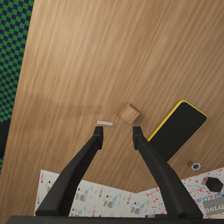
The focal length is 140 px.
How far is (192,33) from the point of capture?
0.24 m

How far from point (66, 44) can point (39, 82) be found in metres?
0.09

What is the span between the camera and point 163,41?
24.3 cm

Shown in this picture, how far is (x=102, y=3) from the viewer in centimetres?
23.1

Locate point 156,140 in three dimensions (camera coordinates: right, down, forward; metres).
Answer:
(0.097, 0.062, 0.298)

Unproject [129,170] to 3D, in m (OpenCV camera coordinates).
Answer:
(0.043, 0.144, 0.337)

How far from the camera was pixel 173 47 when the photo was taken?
0.25 metres

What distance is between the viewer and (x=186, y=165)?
1.061ft

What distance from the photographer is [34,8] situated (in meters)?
0.24

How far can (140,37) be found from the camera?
0.24 metres

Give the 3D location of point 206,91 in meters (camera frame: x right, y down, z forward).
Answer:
(0.186, -0.040, 0.267)

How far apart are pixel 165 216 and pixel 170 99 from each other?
32.1 centimetres

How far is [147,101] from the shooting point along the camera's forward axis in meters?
0.28

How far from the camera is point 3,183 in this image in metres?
0.37

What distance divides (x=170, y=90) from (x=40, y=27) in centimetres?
26.5

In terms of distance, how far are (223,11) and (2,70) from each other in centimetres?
142.1
